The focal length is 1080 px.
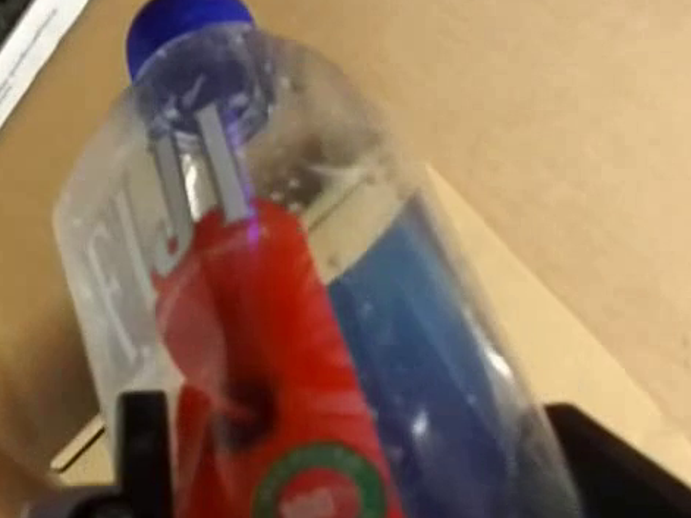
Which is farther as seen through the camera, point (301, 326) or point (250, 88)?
point (250, 88)

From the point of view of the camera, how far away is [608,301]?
0.396m

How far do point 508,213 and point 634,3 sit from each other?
0.258ft

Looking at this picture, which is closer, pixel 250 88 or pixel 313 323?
pixel 313 323

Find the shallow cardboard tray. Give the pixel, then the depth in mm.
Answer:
(624,107), 392 mm

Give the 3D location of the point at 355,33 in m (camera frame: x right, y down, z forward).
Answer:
(0.002, -0.078, 0.390)

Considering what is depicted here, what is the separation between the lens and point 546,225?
15.55 inches

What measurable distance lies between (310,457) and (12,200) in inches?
11.38

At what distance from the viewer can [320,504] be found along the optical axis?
0.131 m

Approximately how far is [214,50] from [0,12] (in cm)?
23.3

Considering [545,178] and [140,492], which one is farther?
[545,178]

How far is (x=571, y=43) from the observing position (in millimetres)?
390

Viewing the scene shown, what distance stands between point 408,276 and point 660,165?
0.257 meters

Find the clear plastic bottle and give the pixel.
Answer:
[317, 344]

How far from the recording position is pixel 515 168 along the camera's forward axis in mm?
394

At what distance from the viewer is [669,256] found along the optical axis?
15.57 inches

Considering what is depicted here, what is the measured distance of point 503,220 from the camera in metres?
0.394

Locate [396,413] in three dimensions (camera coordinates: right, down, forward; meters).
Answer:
(0.006, 0.020, 0.141)

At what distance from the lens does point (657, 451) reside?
390 mm
